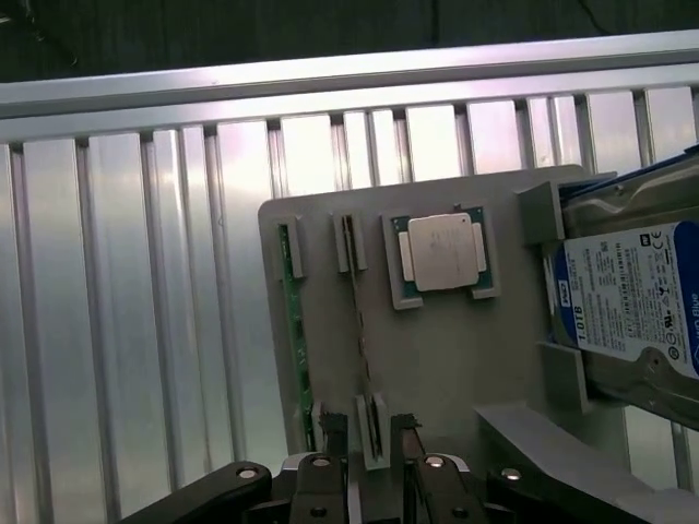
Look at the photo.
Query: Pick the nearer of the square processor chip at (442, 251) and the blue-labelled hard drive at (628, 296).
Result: the blue-labelled hard drive
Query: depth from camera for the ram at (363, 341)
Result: 0.255m
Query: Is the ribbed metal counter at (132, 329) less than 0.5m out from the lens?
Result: yes
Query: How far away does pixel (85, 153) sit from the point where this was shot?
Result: 0.268m
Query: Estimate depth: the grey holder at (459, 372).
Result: 0.261m
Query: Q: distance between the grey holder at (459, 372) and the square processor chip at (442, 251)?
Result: 0.075m
